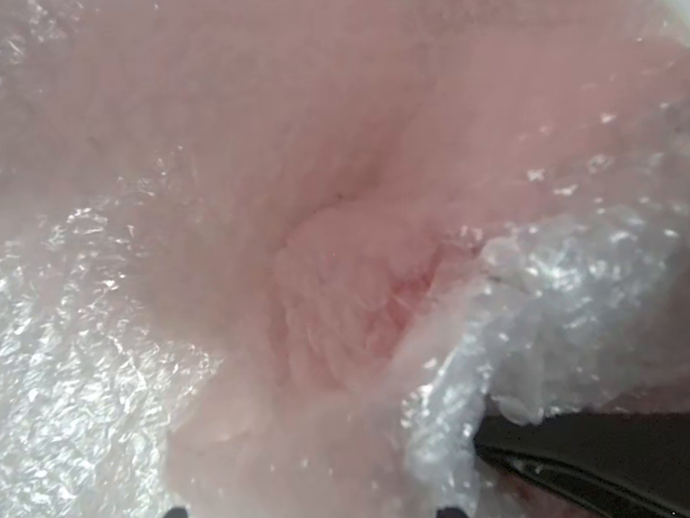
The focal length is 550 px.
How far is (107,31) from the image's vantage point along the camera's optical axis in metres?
0.145

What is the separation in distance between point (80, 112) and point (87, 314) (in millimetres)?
55

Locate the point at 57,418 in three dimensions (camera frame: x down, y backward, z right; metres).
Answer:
(0.044, -0.161, -0.086)

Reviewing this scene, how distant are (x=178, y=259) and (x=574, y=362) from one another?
0.363 ft

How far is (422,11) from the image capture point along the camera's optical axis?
0.180 metres

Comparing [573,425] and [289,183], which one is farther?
[289,183]

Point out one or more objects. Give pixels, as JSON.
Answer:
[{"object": "red mug", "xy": [358, 301]}]

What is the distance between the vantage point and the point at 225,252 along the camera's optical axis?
0.170 metres

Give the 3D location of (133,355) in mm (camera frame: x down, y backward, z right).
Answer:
(28, -166, -65)

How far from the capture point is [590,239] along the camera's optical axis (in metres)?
0.115

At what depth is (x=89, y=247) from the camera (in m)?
0.155

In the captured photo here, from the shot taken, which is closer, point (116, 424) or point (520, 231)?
point (520, 231)

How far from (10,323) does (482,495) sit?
0.429ft

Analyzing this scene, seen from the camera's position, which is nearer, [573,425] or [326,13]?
[573,425]

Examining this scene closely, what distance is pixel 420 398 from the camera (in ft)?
0.360

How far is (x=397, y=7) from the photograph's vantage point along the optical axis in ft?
0.579

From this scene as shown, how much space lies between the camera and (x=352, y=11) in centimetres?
17.1

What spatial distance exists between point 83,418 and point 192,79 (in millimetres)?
101
